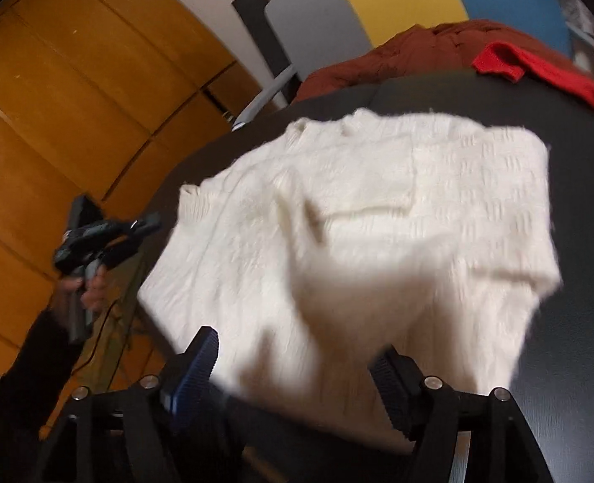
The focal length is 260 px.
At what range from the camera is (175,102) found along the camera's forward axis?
3.436 feet

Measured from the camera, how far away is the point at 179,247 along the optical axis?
378mm

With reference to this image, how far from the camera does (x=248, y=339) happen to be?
19.9 cm

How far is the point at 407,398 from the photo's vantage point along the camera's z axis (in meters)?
0.065

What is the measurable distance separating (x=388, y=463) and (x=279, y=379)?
0.320 ft

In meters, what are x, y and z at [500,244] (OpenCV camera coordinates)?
(0.131, -0.001, 0.127)

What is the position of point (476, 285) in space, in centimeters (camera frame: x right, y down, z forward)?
(10.8, 2.4, 12.5)

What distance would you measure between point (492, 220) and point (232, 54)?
1692 millimetres

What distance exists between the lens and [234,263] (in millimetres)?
266

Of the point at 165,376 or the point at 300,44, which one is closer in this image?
the point at 165,376

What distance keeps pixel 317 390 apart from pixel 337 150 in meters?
0.219

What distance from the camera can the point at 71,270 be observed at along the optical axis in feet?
0.849

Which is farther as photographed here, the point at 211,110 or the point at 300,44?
the point at 211,110

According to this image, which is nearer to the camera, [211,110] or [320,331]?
[320,331]

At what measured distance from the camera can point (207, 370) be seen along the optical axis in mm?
90

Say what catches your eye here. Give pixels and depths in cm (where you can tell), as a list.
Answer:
- sweater (416, 202): 18.4 cm
- wooden wardrobe (60, 113)
- chair (261, 101): 83.4 cm

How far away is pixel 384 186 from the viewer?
0.210m

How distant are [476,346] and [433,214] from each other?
0.324 ft
